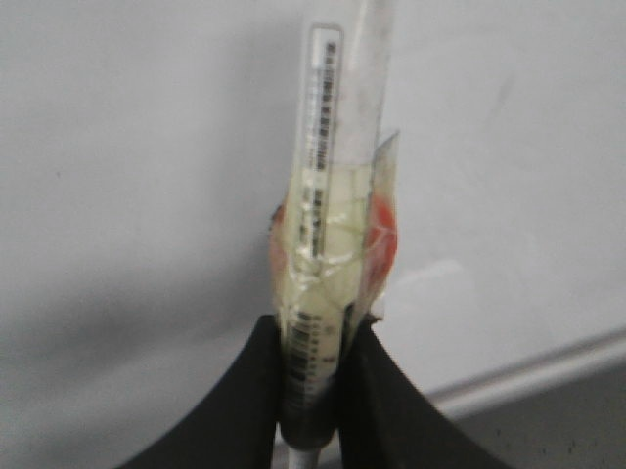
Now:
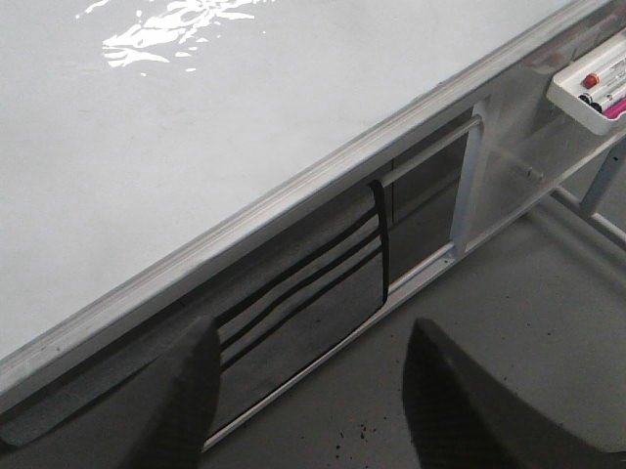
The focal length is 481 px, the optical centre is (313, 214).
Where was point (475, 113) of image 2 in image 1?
out of view
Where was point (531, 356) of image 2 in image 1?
out of view
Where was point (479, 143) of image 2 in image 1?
out of view
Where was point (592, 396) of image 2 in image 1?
out of view
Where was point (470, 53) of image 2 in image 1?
out of view
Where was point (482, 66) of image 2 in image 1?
out of view
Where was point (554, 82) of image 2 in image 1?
out of view
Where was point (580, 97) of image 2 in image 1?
out of view
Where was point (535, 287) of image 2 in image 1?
out of view
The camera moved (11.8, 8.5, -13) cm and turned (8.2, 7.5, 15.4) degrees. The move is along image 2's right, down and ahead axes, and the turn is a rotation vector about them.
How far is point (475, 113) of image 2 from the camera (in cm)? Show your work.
Match in image 1: out of view, so can't triangulate
Depth by eye ≈ 50.3 cm
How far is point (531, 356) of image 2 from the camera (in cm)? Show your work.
Match in image 1: out of view, so can't triangulate
Depth by eye ≈ 107.4 cm
